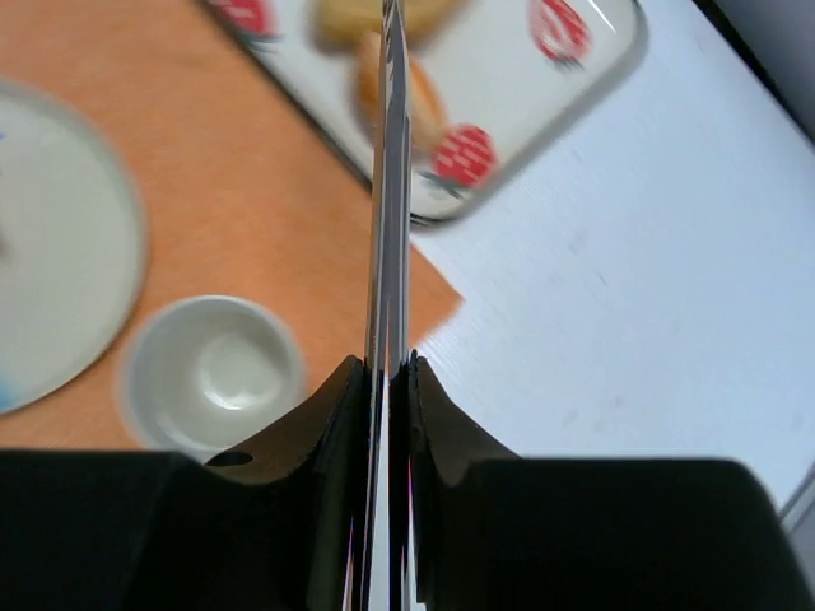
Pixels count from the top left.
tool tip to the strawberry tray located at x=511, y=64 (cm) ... 32.2
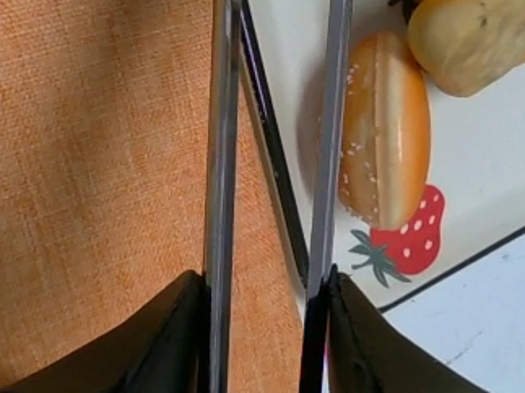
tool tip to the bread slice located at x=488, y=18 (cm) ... 14.6
